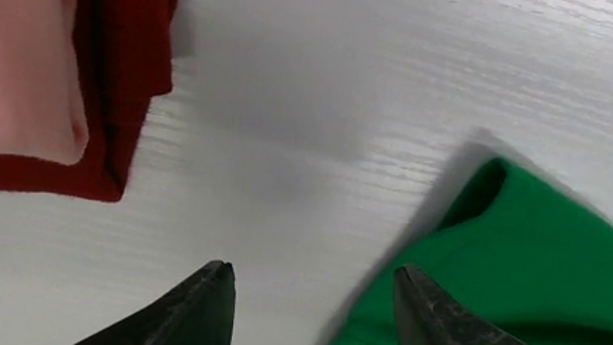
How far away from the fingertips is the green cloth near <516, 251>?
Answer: 7.7 cm
